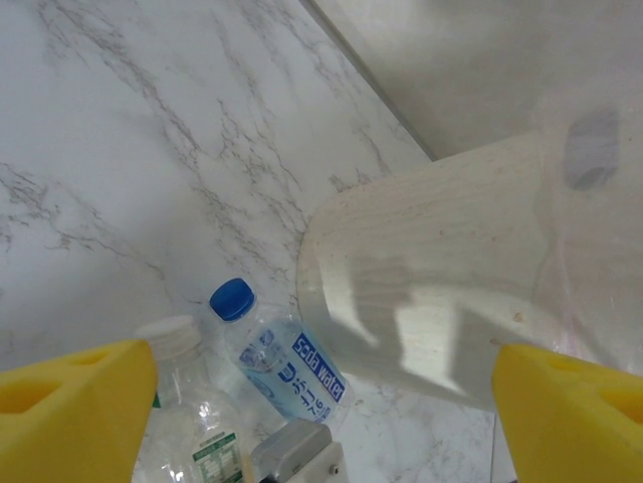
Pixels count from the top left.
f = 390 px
The spot occupied by the blue cap located at (x=233, y=299) is where the bottle located at (x=271, y=346) needs to end up; what move in the camera's left/right, up/down and forward/back directions gets it there?
a) 2.8 centimeters left; 3.8 centimeters down; 0.7 centimeters back
b) 2.8 centimeters right; 3.8 centimeters up; 0.7 centimeters back
c) 2.8 centimeters right; 3.8 centimeters down; 0.7 centimeters back
d) 2.8 centimeters left; 3.8 centimeters up; 0.7 centimeters back
=> d
Would a finger opening of 7 centimeters be wide enough for the blue cap located at (x=233, y=299)?
a) No
b) Yes
=> b
